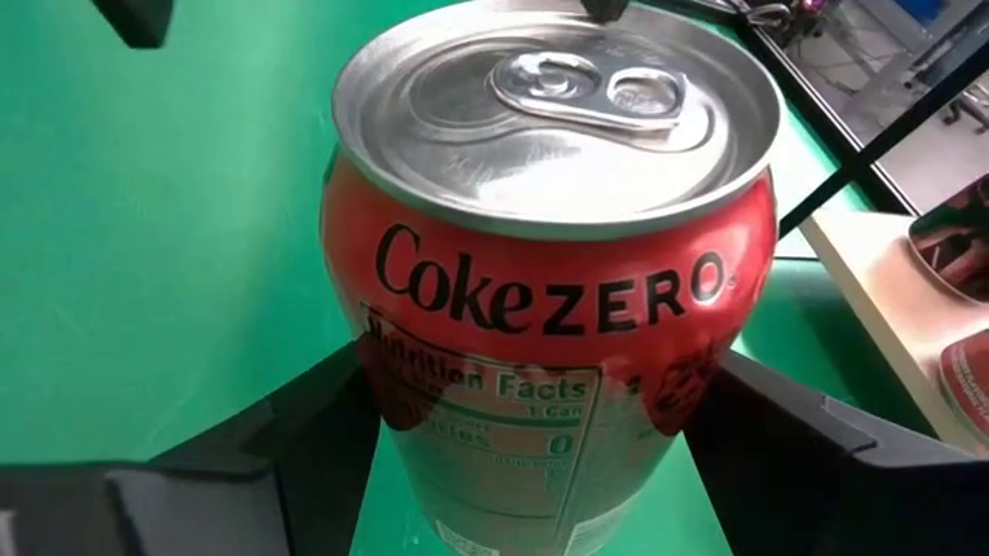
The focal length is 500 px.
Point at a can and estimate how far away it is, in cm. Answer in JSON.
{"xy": [547, 224], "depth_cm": 5.1}
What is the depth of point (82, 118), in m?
0.23
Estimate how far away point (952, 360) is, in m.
0.25
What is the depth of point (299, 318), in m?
0.21
